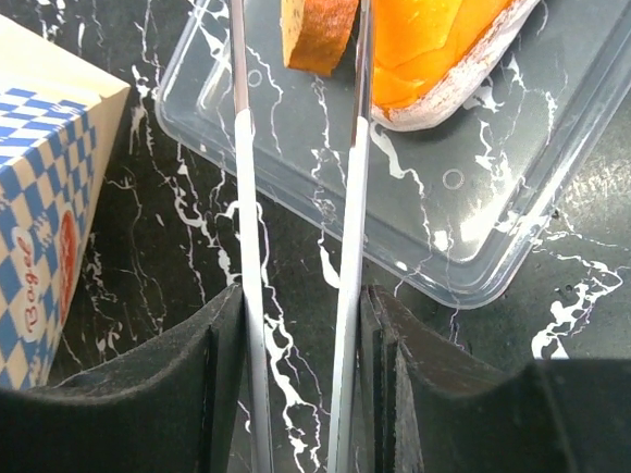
Operator: How far from the camera would you say the surface at (560, 449) is?
(1) 36mm
(2) 10mm
(3) 19mm
(4) 5mm
Robot: (1) 36mm
Operator: How far from the camera would you say the surface at (185, 235) is?
(1) 228mm
(2) 326mm
Robot: (2) 326mm
Operator: How far from the camera would you say the surface at (197, 318) is?
(1) 61mm
(2) 112mm
Robot: (2) 112mm
Operator: How far from the camera would you say the surface at (313, 172) is?
(1) 511mm
(2) 285mm
Robot: (2) 285mm
